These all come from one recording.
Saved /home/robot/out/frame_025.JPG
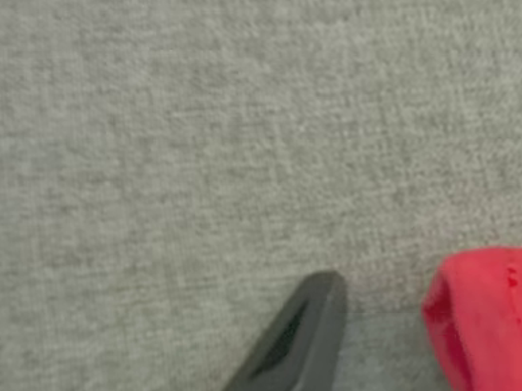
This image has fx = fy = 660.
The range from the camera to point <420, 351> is 9.2 cm.
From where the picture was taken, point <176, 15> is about 11.2 cm away.
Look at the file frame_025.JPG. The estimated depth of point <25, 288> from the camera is 10.0 cm.
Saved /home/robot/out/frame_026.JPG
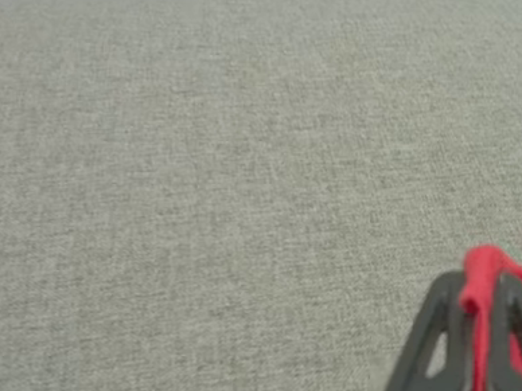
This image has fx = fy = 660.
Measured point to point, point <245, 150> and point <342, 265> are 5.8 cm apart.
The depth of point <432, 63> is 26.3 cm.
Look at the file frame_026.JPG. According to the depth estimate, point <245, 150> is 22.8 cm from the camera.
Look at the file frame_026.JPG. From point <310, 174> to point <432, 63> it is 8.4 cm.
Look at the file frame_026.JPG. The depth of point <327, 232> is 19.9 cm.
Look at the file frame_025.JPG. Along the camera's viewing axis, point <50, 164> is 10.6 cm out.
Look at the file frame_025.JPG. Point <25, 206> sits 10.4 cm from the camera.
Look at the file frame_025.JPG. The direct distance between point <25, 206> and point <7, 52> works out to 2.4 cm.
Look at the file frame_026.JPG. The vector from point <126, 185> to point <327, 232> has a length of 6.3 cm.
